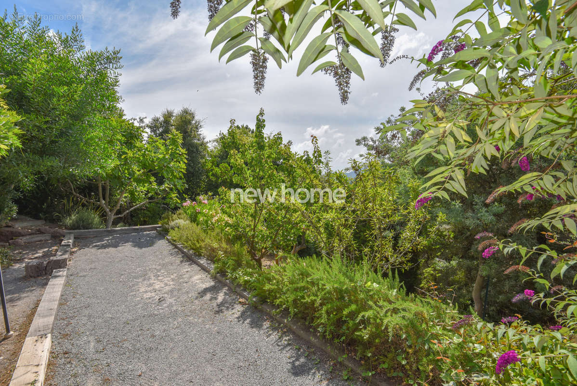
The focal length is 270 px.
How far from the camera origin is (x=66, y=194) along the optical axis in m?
9.77

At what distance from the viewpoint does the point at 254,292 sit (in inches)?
146

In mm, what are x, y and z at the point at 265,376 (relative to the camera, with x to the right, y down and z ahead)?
(-194, 1552, 2324)

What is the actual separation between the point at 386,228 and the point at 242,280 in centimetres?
266

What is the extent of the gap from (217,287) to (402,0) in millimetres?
4377

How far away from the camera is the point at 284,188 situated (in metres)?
4.46

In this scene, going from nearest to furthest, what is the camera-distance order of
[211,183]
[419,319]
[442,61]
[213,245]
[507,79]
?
[442,61] < [507,79] < [419,319] < [213,245] < [211,183]

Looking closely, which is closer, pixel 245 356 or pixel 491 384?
pixel 491 384

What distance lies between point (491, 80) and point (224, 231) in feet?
17.0

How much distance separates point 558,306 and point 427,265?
3.64 m

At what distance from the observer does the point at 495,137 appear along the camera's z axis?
1.40 metres

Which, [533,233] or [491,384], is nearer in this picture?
[491,384]

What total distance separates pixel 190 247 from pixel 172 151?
14.3 ft

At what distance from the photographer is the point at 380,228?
3.81 m

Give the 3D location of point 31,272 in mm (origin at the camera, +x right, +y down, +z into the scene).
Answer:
(-4481, 1382, 4785)

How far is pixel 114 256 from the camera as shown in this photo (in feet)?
20.2

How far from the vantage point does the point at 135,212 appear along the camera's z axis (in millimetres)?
10711

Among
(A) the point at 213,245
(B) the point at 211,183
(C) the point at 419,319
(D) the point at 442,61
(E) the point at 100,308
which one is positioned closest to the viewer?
(D) the point at 442,61

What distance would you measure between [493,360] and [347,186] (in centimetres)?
261

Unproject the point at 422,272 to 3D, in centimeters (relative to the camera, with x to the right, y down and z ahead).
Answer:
(241, 144, 495)

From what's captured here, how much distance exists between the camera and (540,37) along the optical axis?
78 centimetres

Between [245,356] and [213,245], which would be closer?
[245,356]

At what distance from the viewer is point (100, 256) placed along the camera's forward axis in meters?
6.15
